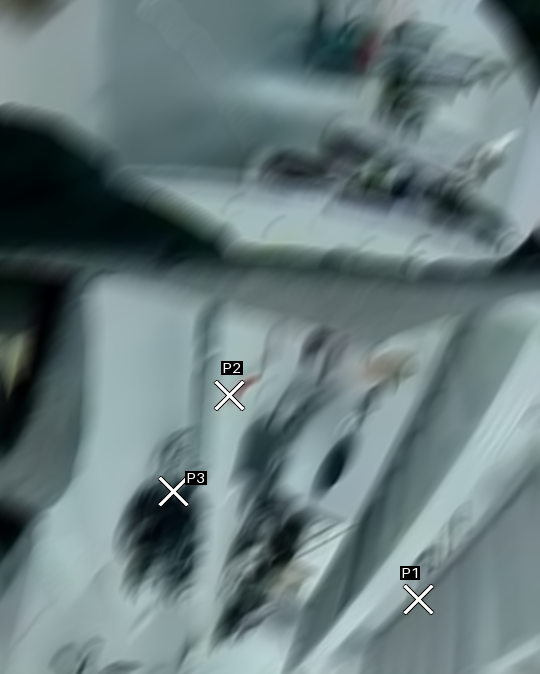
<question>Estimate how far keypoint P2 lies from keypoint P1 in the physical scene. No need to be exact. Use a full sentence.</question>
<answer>The direct distance between keypoint P1 and keypoint P2 works out to 151cm.</answer>
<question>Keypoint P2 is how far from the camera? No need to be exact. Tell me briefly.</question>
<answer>The camera depth at keypoint P2 is 68cm.</answer>
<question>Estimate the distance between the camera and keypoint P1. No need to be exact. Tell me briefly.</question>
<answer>The z-distance from the camera to keypoint P1 is 139cm.</answer>
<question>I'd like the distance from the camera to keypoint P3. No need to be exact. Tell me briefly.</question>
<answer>Keypoint P3 sits 136cm from the camera.</answer>
